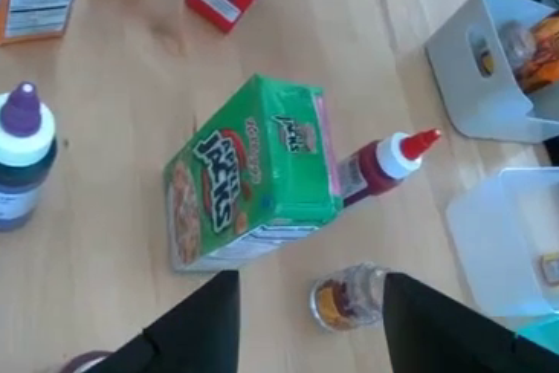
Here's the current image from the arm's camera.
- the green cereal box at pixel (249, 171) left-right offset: 2.1 centimetres left
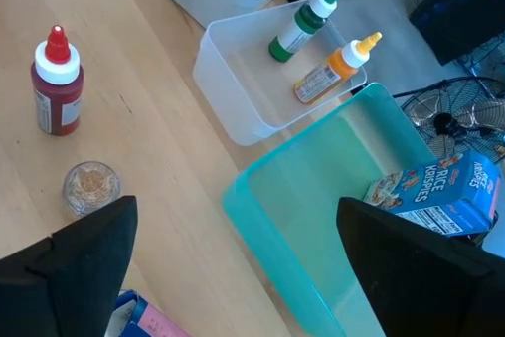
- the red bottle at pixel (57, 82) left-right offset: 11.3 centimetres left
